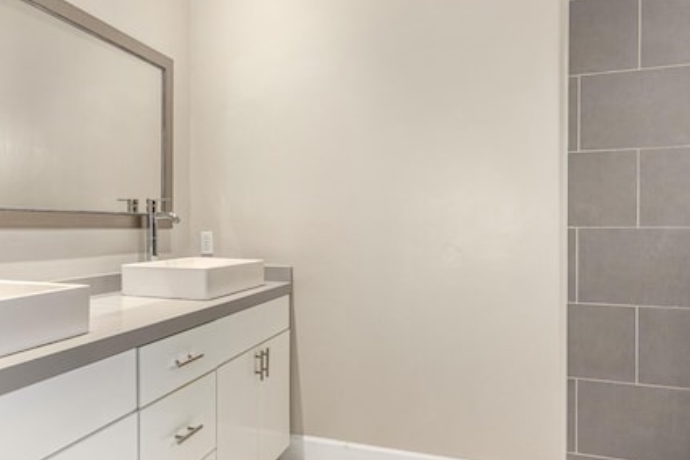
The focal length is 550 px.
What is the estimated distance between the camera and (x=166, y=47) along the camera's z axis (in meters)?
2.31

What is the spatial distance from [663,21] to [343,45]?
45.1 inches

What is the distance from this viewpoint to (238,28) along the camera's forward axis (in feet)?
7.93

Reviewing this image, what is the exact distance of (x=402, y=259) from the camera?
7.34ft

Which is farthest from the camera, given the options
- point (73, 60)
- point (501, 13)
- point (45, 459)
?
point (501, 13)

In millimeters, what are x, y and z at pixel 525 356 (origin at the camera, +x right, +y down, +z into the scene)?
(677, 477, 2134)

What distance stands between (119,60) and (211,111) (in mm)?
506

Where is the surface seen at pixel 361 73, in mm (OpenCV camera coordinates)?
(62, -643, 2263)

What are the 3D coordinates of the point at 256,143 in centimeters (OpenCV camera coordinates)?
(-39, -38, 239)

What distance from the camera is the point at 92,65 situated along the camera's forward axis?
1.88 m

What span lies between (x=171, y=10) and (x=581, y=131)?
5.70 ft

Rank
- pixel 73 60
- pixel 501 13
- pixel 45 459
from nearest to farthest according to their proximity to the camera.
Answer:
pixel 45 459, pixel 73 60, pixel 501 13

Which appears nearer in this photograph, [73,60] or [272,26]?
[73,60]

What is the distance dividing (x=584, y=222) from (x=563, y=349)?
0.48 meters

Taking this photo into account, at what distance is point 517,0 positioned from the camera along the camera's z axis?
210 cm

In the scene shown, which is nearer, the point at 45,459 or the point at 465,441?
the point at 45,459

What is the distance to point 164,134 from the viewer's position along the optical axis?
7.55ft

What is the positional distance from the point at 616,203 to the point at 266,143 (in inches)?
54.6

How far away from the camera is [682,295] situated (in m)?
1.98

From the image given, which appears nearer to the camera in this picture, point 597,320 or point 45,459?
point 45,459

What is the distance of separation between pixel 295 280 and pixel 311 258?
12 cm

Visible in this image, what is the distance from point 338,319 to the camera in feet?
7.61

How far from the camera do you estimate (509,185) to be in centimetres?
213
